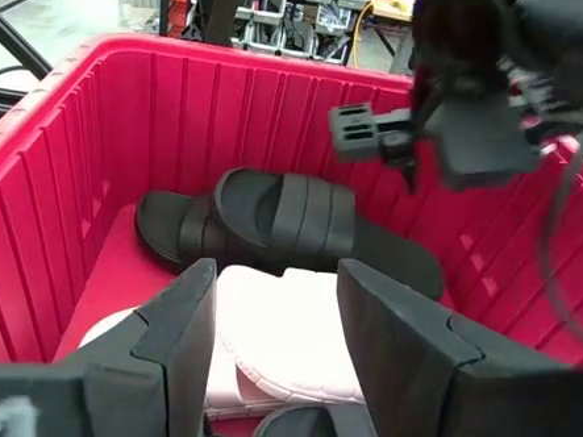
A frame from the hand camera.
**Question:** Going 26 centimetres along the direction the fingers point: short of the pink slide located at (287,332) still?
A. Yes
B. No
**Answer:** B.

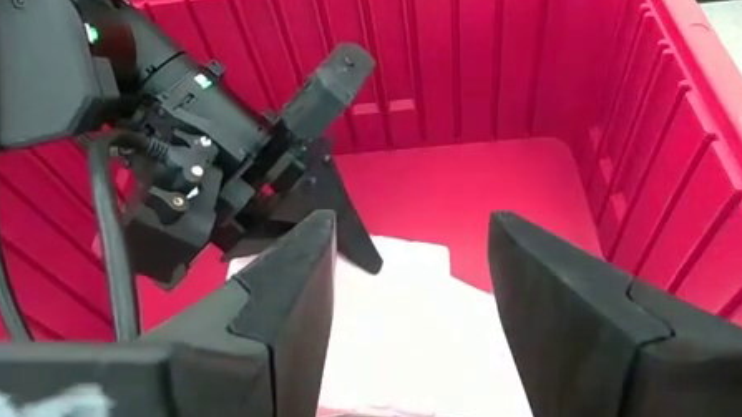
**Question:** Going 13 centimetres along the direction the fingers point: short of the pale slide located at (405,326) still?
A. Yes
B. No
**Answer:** A.

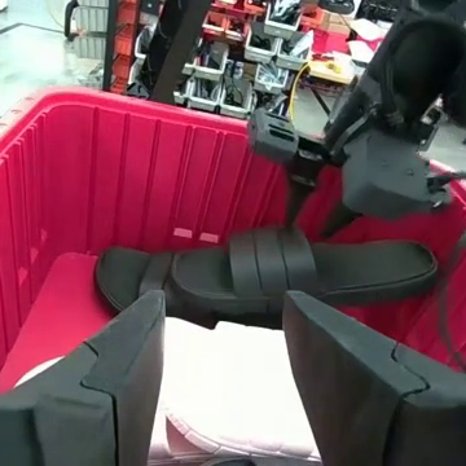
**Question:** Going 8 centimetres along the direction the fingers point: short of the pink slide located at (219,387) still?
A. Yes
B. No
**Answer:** A.

